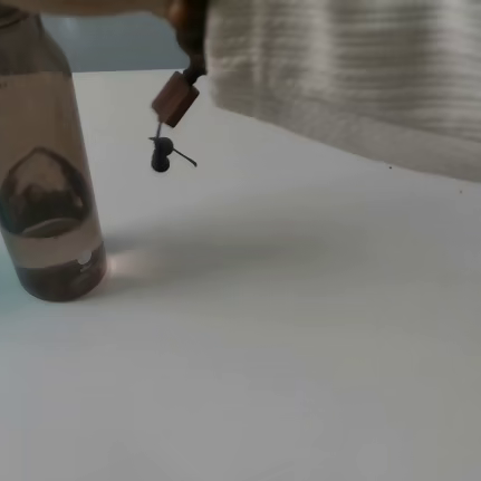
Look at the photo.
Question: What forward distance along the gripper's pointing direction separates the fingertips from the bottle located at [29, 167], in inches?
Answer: 11.5 in

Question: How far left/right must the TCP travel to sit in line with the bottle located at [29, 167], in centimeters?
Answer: 10.7 cm left

